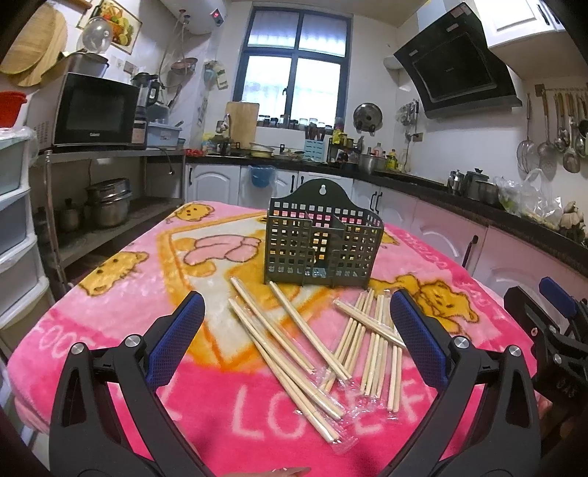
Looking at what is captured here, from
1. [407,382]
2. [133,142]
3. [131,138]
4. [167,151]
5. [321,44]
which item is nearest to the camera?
[407,382]

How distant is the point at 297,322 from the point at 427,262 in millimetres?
404

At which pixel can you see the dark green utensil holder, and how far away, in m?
[323,246], 0.359 m

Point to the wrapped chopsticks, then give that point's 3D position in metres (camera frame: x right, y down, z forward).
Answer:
[375,349], at (0.090, 0.127, 0.214)

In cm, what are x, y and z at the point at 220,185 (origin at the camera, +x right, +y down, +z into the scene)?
(-52.5, -34.4, 154.5)

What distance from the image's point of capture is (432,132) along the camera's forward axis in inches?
54.42

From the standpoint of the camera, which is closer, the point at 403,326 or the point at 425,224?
the point at 403,326

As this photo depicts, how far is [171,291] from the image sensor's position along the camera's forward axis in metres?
0.277

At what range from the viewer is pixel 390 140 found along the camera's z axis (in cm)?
198.8

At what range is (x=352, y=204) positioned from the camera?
0.384 meters

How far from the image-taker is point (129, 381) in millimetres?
44

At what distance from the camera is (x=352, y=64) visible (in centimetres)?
179.0

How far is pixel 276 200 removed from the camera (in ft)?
1.222

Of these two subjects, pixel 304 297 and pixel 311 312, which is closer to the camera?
pixel 311 312

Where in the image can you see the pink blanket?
[92,323]

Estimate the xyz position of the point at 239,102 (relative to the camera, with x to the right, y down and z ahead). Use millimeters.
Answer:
(-506, -1234, 1838)

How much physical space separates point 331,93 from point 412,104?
2.706 ft

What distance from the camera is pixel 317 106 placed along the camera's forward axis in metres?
2.008

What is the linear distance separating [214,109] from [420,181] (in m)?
1.880

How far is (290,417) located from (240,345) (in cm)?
9.6
